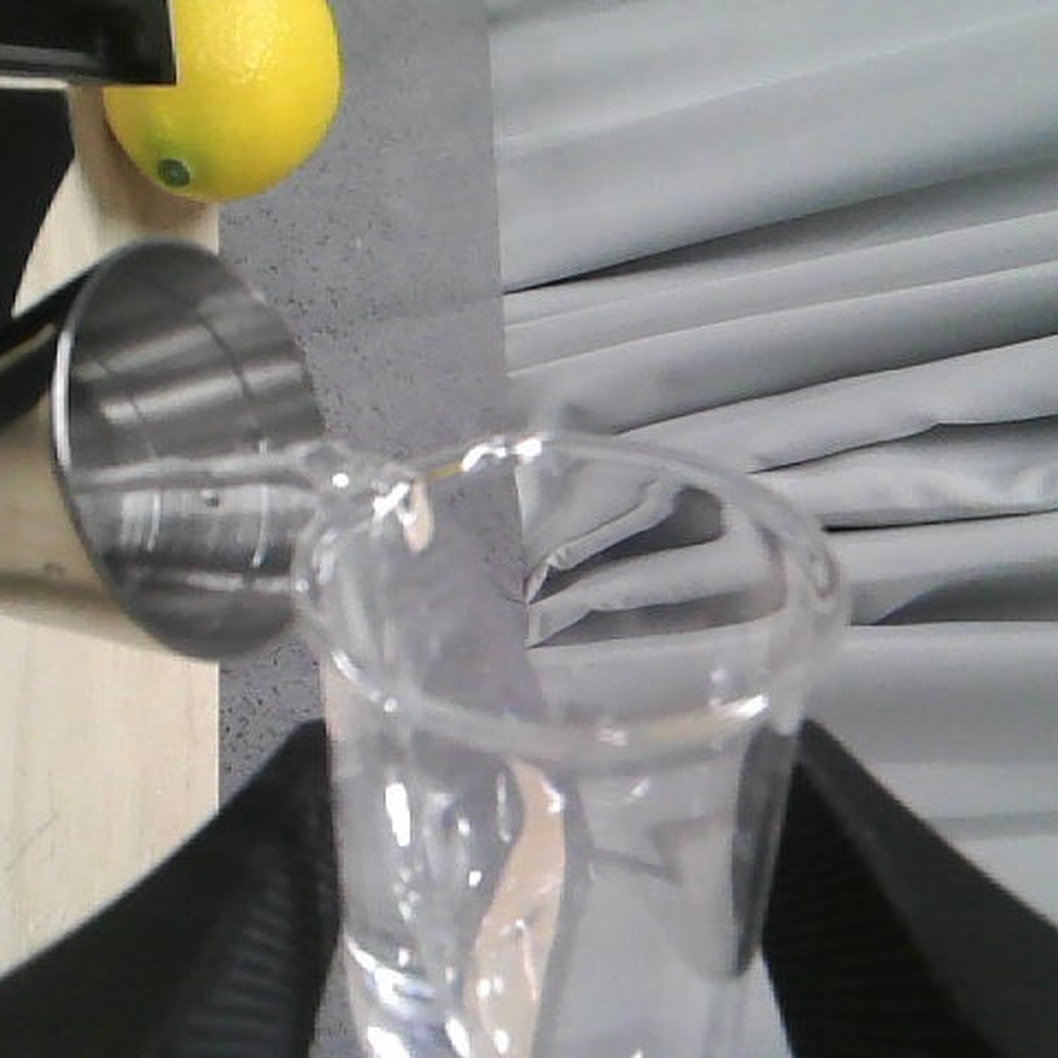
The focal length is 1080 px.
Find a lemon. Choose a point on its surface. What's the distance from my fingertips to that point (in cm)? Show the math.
Where the fingertips would meet: pixel (574, 799), depth ≈ 11.7 cm
Lemon: pixel (223, 133), depth ≈ 28.7 cm
Forward = object depth - fingertip depth = 28.7 - 11.7 = 17.0 cm
Right of the fingertips ≈ -9.2 cm
Down from the fingertips ≈ -13.0 cm
Straight-line distance = √(forward² + right² + down²) = √(17.0² + (-9.2)² + (-13.0)²) = 23.3 cm
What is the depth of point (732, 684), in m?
0.130
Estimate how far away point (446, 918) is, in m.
0.083
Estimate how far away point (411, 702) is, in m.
0.068
